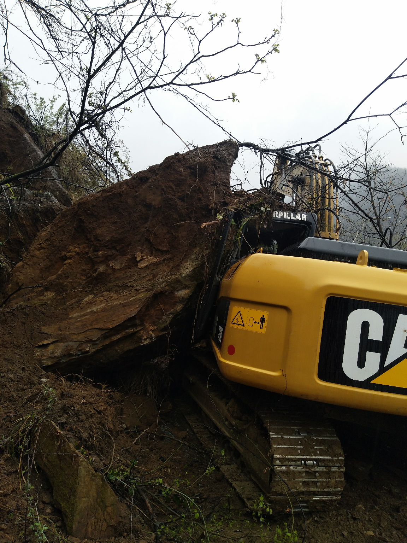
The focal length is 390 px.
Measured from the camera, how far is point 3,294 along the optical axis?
3637mm

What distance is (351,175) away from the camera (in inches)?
153

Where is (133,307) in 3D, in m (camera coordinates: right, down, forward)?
(-0.62, 0.32, 3.38)

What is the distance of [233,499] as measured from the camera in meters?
2.53

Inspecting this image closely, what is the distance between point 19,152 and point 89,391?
4306mm

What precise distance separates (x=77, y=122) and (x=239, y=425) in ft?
8.64

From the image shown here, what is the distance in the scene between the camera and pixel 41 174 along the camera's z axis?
17.6 feet

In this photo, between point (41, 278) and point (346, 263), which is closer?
point (346, 263)

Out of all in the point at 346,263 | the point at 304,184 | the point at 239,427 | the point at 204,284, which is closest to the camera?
the point at 346,263

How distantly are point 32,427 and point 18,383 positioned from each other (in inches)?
22.4

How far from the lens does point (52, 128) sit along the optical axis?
6.78 m

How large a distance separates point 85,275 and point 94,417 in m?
1.47

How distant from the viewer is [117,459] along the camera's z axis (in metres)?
2.51

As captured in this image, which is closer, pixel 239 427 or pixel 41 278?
pixel 239 427

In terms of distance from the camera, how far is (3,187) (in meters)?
3.56

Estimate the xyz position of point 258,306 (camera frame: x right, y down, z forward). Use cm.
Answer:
(35, 22, 244)

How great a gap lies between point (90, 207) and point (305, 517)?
3159 mm

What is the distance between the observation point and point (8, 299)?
3.53 metres

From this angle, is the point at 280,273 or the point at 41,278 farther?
the point at 41,278

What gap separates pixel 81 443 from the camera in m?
2.37

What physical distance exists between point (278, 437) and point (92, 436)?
1.19m

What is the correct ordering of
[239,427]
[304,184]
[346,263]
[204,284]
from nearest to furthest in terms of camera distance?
[346,263], [239,427], [204,284], [304,184]

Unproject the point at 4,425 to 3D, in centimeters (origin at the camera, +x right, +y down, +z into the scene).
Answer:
(-120, 93, 233)
